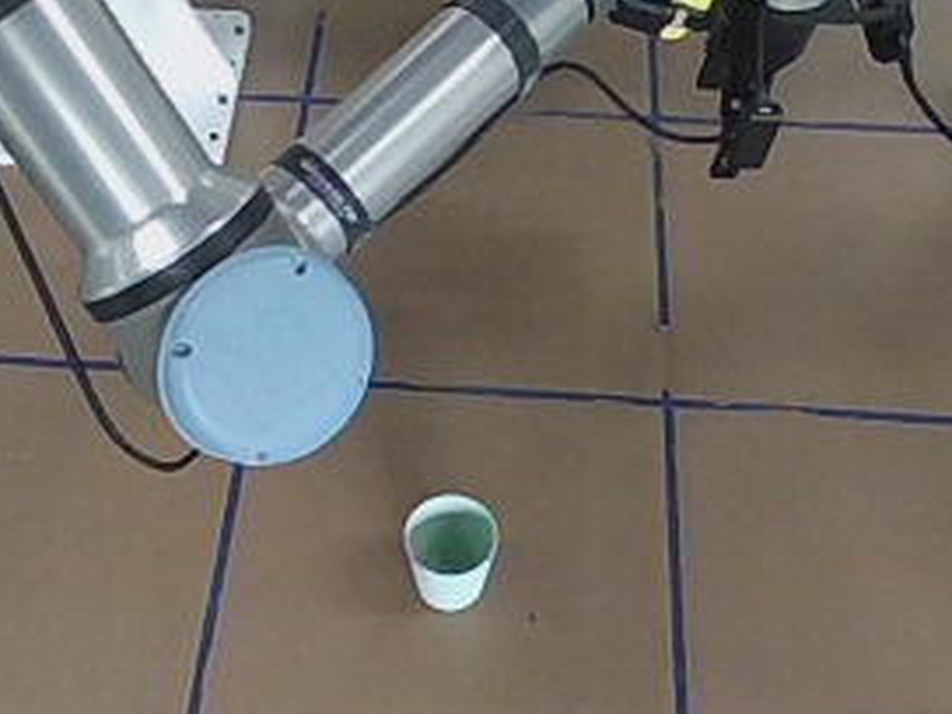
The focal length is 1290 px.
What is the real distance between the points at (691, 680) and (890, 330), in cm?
45.1
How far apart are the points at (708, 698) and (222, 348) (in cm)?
59.2
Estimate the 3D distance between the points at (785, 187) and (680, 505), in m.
0.435
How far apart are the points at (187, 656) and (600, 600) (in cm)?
35.5
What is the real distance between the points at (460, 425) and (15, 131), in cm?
64.5
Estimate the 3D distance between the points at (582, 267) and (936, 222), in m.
0.386
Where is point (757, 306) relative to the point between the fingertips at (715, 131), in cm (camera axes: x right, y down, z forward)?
9.5, 12.3, 23.6
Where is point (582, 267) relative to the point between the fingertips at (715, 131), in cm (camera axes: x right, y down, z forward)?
-7.7, 8.0, 26.9
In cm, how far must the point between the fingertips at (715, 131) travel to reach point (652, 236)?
29.7
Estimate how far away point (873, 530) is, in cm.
115.7
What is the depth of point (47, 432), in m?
1.218
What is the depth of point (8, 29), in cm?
61.0
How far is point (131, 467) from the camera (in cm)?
119.2
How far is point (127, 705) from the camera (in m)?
1.060
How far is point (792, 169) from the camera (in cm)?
142.2
